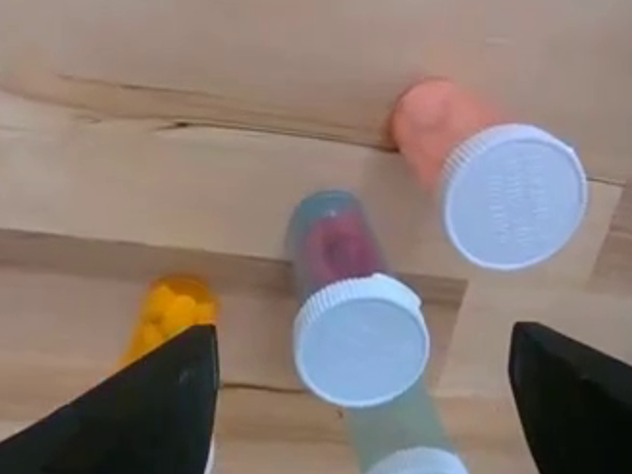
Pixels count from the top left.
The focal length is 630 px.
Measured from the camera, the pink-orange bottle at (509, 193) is 11 centimeters away.
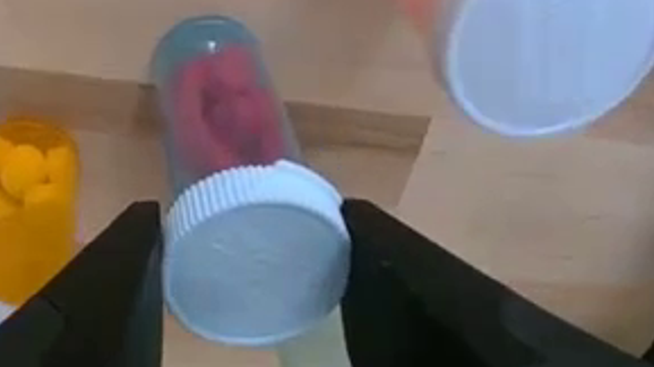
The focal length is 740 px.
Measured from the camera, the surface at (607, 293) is 22 centimeters away.
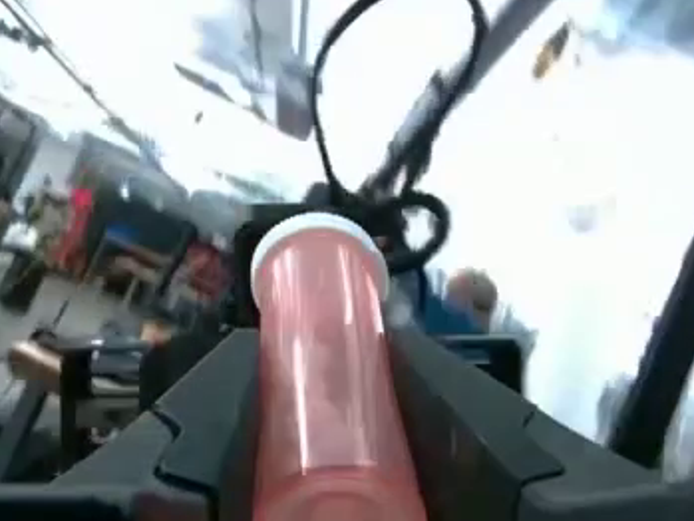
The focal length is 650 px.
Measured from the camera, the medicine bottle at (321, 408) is 8 centimeters away.
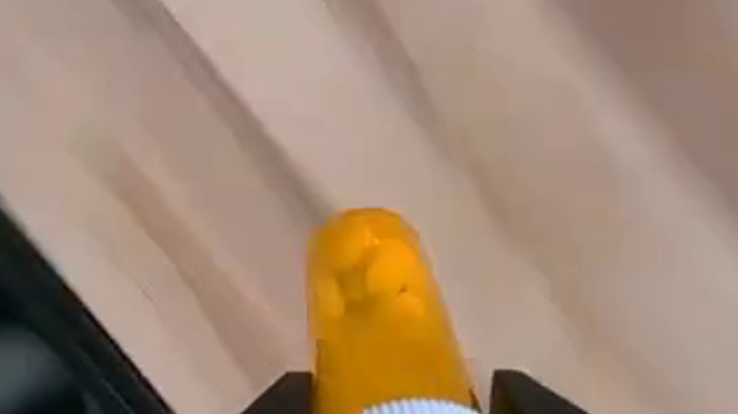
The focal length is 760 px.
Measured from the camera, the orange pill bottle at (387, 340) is 10 centimeters away.
